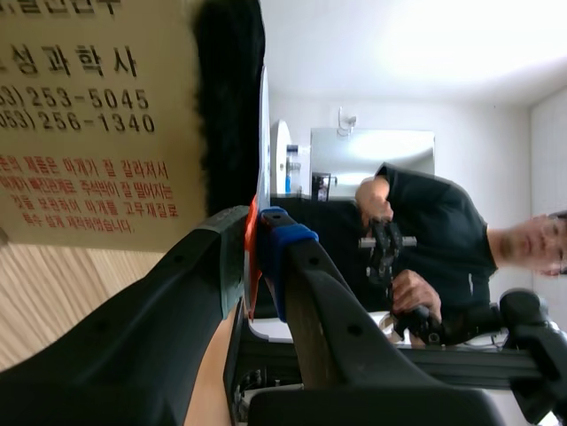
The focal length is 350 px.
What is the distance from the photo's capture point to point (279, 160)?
6.917ft

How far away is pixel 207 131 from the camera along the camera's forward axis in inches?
4.17

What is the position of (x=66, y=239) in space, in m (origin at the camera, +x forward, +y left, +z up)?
(0.146, 0.095, -0.012)

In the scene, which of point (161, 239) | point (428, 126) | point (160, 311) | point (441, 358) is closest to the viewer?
point (160, 311)

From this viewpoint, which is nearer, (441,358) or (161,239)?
(161,239)

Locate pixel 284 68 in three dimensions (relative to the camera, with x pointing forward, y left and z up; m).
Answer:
(1.936, 0.023, 0.796)

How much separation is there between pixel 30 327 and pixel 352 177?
2454mm

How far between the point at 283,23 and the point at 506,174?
5.432 ft

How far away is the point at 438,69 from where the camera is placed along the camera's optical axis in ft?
5.949

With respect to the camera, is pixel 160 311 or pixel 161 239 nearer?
pixel 160 311

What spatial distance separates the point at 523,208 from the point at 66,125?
258.1 centimetres

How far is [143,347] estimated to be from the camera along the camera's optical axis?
0.208 ft

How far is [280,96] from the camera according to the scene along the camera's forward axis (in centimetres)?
230.8

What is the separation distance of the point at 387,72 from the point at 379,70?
0.046m

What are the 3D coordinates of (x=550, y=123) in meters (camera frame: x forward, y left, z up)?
(1.987, -1.522, 0.507)

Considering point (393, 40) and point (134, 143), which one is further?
point (393, 40)

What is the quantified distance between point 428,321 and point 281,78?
169.6 centimetres

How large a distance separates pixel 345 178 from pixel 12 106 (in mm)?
2505

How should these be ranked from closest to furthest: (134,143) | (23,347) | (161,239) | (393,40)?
(134,143), (161,239), (23,347), (393,40)

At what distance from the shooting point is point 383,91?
6.946 ft

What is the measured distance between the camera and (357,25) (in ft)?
4.992

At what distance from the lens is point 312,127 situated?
2.379 m

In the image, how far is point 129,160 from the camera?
115 millimetres
